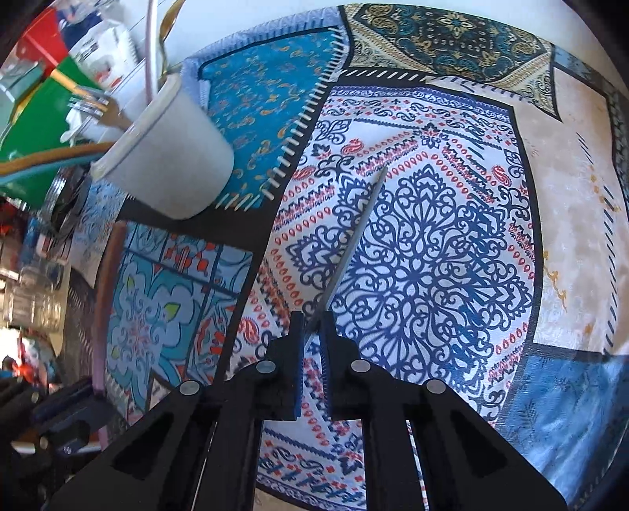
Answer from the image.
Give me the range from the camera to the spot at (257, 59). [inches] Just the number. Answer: 9.4
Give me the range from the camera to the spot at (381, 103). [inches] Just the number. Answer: 6.2
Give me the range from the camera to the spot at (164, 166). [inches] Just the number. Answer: 5.0
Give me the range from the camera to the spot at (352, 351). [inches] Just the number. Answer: 3.5
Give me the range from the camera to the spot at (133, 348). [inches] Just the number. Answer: 6.5
